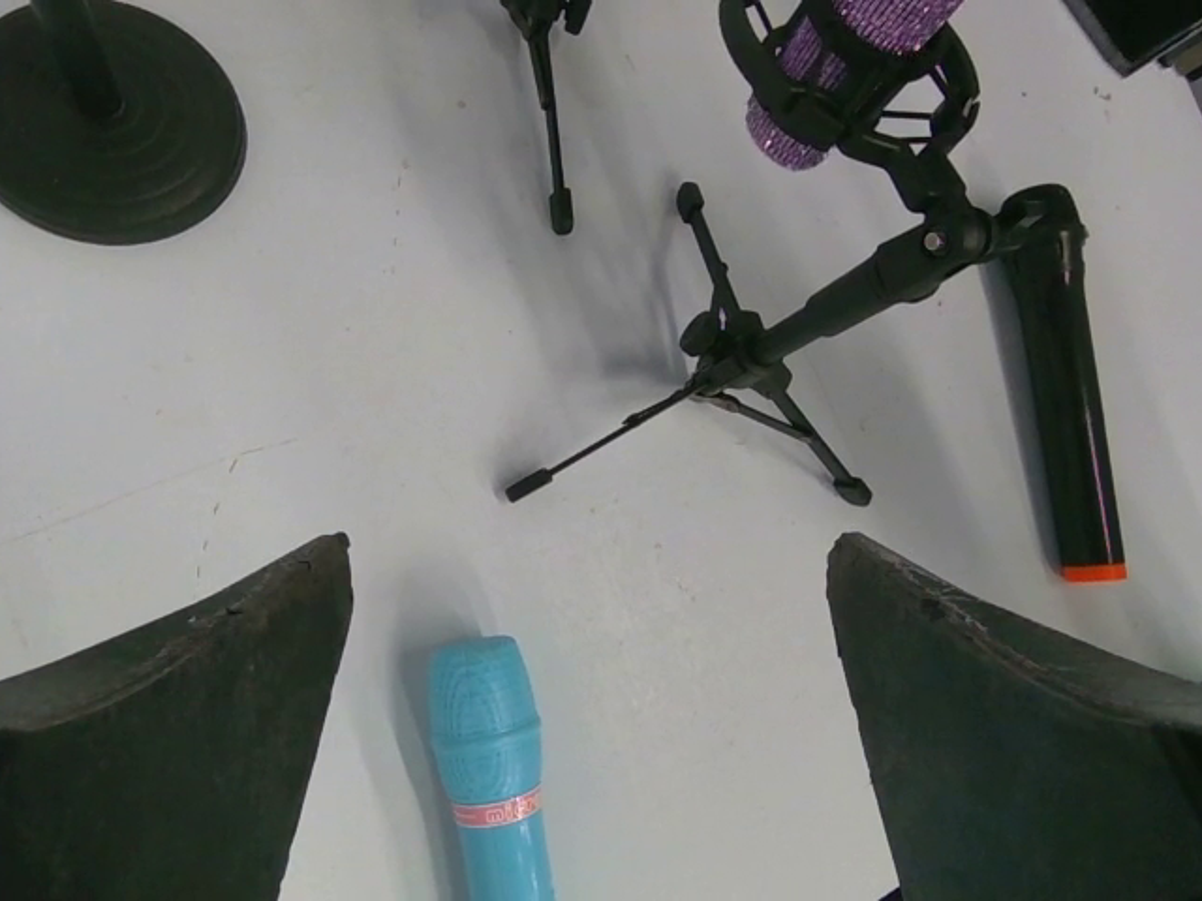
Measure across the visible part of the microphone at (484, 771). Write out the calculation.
True size ≈ 4.0 cm
Endpoints: (441, 775), (542, 767)
Size in pixels = √((542 - 441)² + (775 - 767)²) = 101 px
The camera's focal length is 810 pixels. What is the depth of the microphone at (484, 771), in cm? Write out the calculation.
Depth = focal length × true size / size in pixels = 810 × 4.0 / 101 = 32.1 cm
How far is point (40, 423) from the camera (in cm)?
32.2
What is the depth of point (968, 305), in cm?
50.2
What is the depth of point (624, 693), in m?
0.382
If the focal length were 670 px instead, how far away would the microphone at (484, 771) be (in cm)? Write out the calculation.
Depth = focal length × true size / size in pixels = 670 × 4.0 / 101 = 26.5 cm
